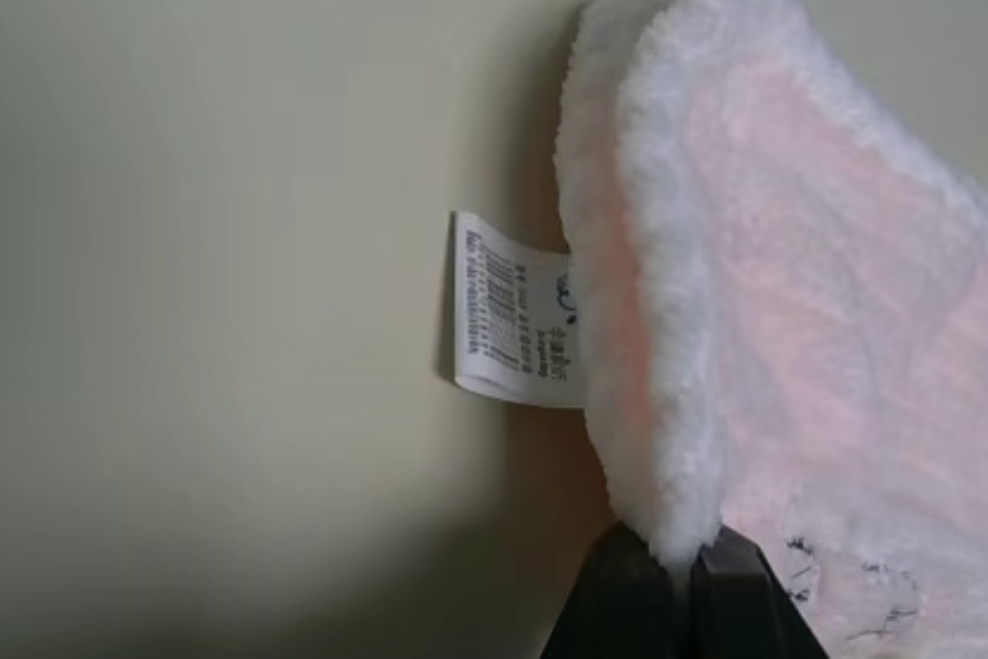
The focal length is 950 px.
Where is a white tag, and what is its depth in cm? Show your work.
Location: (515, 309)
Opposite edges: (517, 242), (520, 400)
Span in pixels = √((520 - 517)² + (400 - 242)²) = 158 px
True span ≈ 2.4 cm
Distance = focal length × true span / span in pixels = 950 × 2.4 / 158 = 14.4 cm
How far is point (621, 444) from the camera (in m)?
0.114
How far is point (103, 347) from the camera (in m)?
0.095
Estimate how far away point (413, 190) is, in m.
0.125
